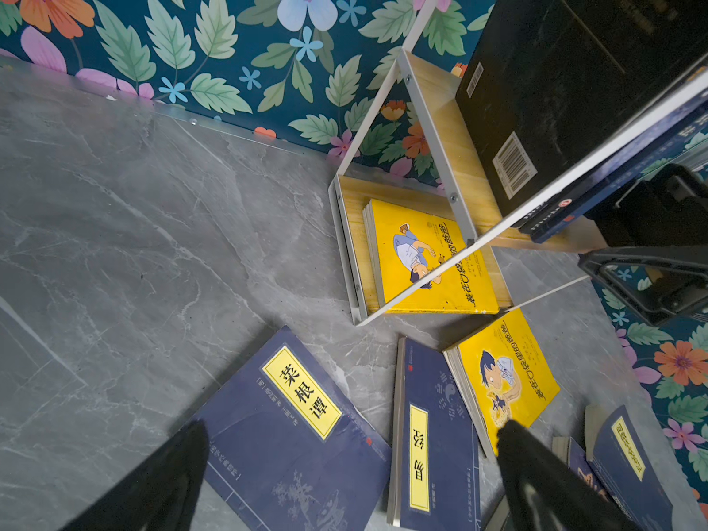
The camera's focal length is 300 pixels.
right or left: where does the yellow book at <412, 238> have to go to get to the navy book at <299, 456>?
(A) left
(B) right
A
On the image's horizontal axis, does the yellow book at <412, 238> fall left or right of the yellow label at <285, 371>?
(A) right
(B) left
A
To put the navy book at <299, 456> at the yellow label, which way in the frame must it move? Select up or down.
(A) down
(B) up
B
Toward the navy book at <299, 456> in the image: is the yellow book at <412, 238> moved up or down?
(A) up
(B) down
B
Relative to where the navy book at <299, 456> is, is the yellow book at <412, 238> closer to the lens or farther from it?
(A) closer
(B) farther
B
